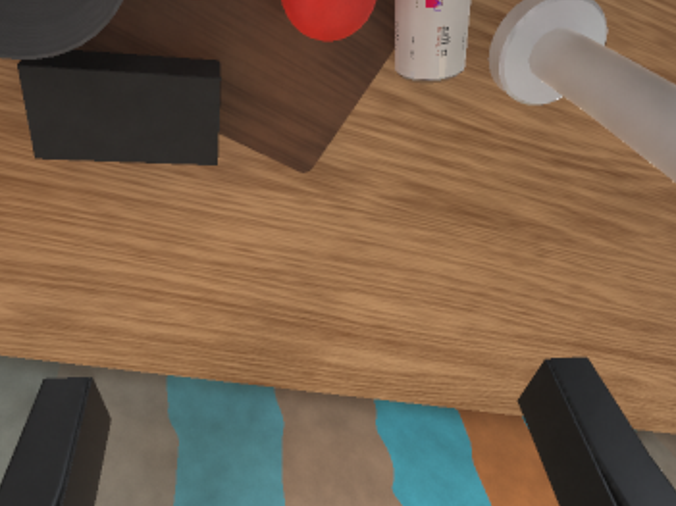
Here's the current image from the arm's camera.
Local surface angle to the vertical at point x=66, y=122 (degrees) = 90
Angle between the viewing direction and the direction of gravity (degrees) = 41
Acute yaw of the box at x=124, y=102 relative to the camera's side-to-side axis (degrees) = 10
